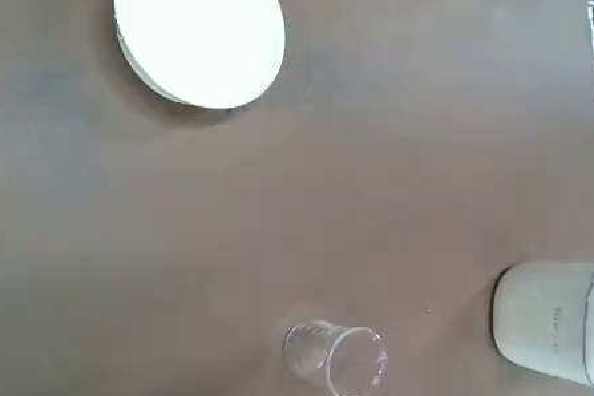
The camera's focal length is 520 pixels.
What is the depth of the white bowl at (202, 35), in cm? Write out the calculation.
Real size ≈ 11.6 cm
Edge pixels: (116, 20), (282, 20)
Size in the image = 282 − 116 = 166 px
Distance = focal length × real size ÷ size in the image = 520 × 11.6 ÷ 166 = 36.3 cm
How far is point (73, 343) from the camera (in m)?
0.345
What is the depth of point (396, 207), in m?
0.516
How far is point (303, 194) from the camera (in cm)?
45.0
